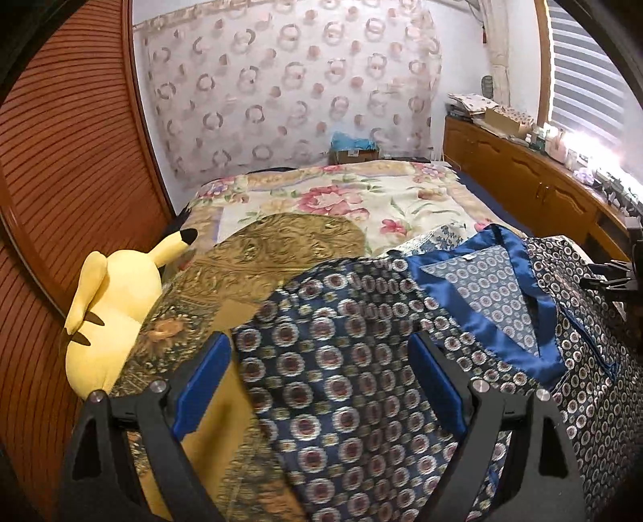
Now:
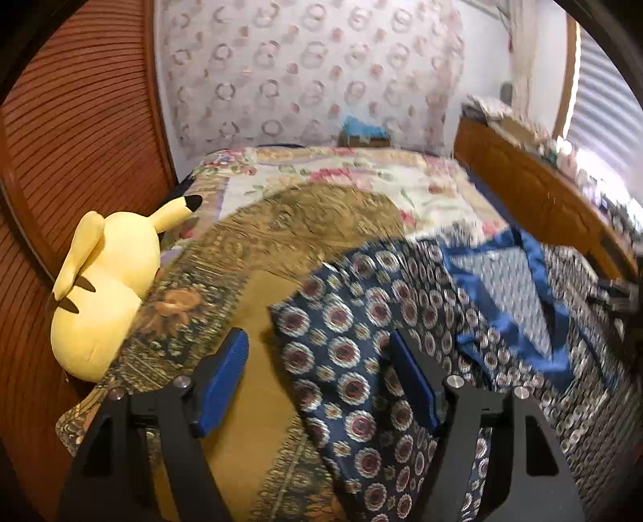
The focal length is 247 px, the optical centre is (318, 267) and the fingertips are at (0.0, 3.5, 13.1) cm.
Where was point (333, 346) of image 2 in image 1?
[282, 359]
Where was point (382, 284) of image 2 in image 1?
[328, 303]
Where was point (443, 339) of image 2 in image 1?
[401, 347]
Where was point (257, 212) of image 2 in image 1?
[229, 247]
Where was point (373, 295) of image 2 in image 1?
[318, 313]
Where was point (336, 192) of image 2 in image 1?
[297, 222]
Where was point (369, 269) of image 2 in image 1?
[316, 290]
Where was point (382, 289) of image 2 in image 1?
[328, 307]
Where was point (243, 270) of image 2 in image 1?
[217, 299]
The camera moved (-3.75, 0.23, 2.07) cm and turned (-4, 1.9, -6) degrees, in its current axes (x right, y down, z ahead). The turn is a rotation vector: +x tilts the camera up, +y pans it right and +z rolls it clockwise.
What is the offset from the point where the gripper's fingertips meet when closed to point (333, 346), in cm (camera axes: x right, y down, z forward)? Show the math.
Match in image 1: (282, 359)
Lens distortion: small
Corrected for the turn = (282, 359) rotated by (4, -1.9, 6) degrees = (266, 336)
Disparity in x = 266 − 333 = -67 px
Pixels from centre = 266 − 318 = -52 px
Depth = (focal length × move right − pixels from centre × move ahead) / disparity = (247 × (-3.75) − (-52) × 2.07) / (-67) = (-926.25 − (-107.64)) / (-67) = -818.61 / (-67) = 12.2 cm
Right of the camera = (x − centre x) × depth / focal length = (333 − 318) × 12.2 / 247 = 0.7 cm
Down from the camera = (y − centre y) × depth / focal length = (346 − 267) × 12.2 / 247 = 3.9 cm
Offset = (right, down, depth) − fingertips = (0.7, 3.9, 12.2) − (0.0, 3.5, 13.1) = (0.7, 0.4, -0.9) cm
Between the fingers? yes
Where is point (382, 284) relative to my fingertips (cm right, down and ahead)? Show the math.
Match in image 1: (328, 303)
Lens distortion: small
Corrected for the turn = (328, 303) rotated by (4, -1.9, 6) degrees = (317, 286)
Disparity in x = 317 − 382 = -65 px
Pixels from centre = 317 − 318 = -1 px
Depth = (focal length × move right − pixels from centre × move ahead) / disparity = (247 × (-3.75) − (-1) × 2.07) / (-65) = (-926.25 − (-2.07)) / (-65) = -924.18 / (-65) = 14.2 cm
Right of the camera = (x − centre x) × depth / focal length = (382 − 318) × 14.2 / 247 = 3.7 cm
Down from the camera = (y − centre y) × depth / focal length = (284 − 267) × 14.2 / 247 = 1.0 cm
Offset = (right, down, depth) − fingertips = (3.7, 1.0, 14.2) − (0.0, 3.5, 13.1) = (3.7, -2.5, 1.1) cm
Between the fingers? no
